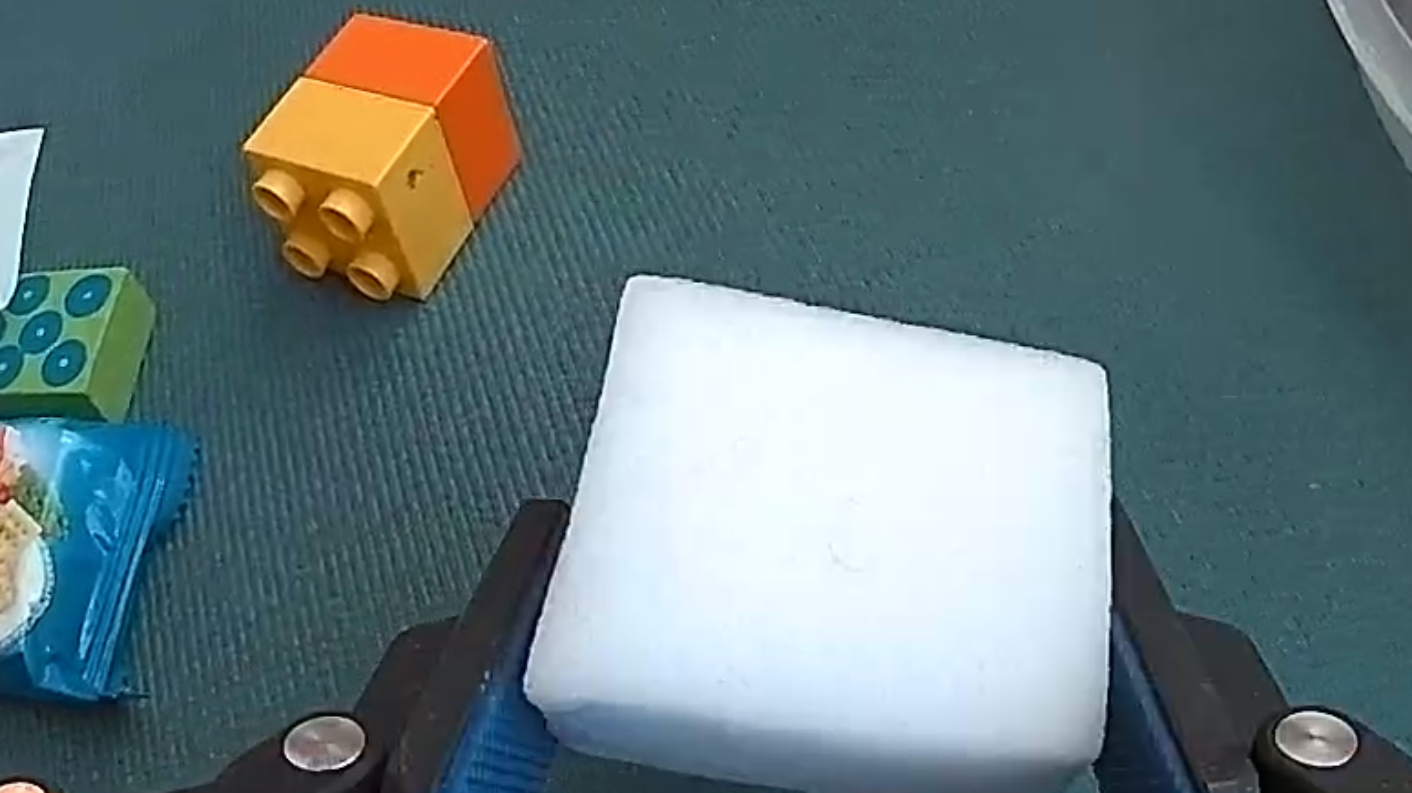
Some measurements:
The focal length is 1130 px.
Query: Depth reading at the green brick at (66, 345)? (Unit: cm) Say it as you would aloud.
Result: Seventeen centimetres.
Query: width of the white foam block at (836, 566)? (Unit: cm) Say it as you would aloud.
Result: Five centimetres.
Query: What's the depth of the white foam block at (836, 566) in this frame? (Unit: cm) Say it as you would aloud.
Result: Nine centimetres.
Query: Tell me the distance between the green brick at (66, 345) and the white foam block at (836, 566). (Unit: cm) Say it as you would aloud.
Result: Sixteen centimetres.
